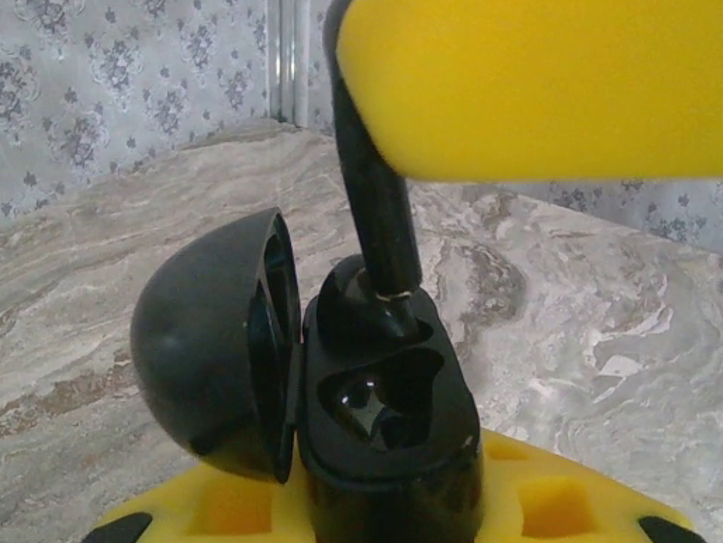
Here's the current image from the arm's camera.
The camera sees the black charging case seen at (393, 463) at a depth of 2.2 inches.
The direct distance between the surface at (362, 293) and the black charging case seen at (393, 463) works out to 1.1 inches.
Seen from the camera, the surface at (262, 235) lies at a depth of 2.9 inches.
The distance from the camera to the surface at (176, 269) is 2.6 inches.
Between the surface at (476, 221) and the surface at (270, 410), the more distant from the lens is the surface at (476, 221).
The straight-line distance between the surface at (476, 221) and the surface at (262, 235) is 19.4 inches.
